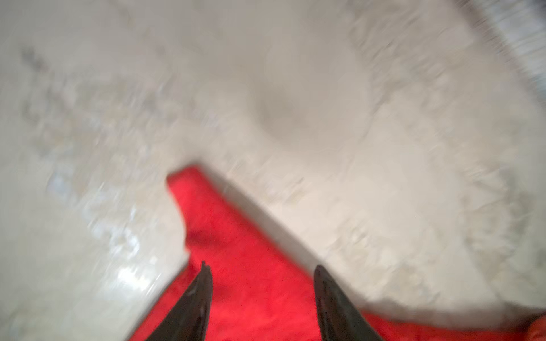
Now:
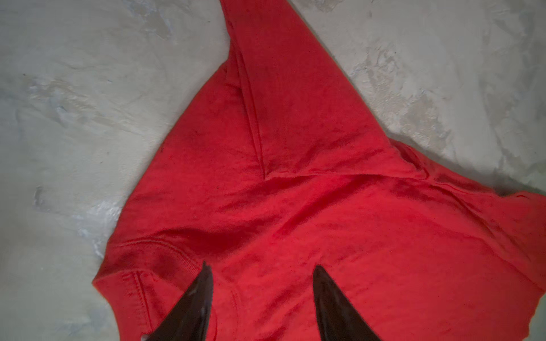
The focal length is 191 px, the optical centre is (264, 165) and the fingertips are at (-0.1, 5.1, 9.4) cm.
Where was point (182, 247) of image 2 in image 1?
out of view
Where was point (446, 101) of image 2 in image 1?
[432, 264]
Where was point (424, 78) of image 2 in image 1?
[404, 246]
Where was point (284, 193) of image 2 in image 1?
out of view
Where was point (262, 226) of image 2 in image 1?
out of view
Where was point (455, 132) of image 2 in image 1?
[446, 294]
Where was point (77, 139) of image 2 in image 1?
out of view
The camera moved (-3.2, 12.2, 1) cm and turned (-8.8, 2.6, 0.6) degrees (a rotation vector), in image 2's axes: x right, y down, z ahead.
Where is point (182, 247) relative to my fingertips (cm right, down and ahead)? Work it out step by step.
In image 1: out of view, so can't triangulate
Estimated depth ≈ 15.4 cm
Right of the camera ≈ -6.6 cm
Down from the camera ≈ 6.2 cm
From the fingertips = (right, down, depth) - fingertips = (-6.6, 6.2, 15.4) - (-0.1, 5.1, 9.4) = (-6.5, 1.1, 6.0) cm
Would closing now pinch that exact spot? no
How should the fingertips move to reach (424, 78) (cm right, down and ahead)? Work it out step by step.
In image 1: (404, 246)
Lens distortion: small, but non-square pixels can throw off triangulation
Estimated depth ≈ 18.6 cm
Right of the camera ≈ 15.7 cm
Down from the camera ≈ -7.9 cm
From the fingertips = (right, down, depth) - fingertips = (15.7, -7.9, 18.6) - (-0.1, 5.1, 9.4) = (15.8, -13.0, 9.2) cm
Would closing now pinch that exact spot? no
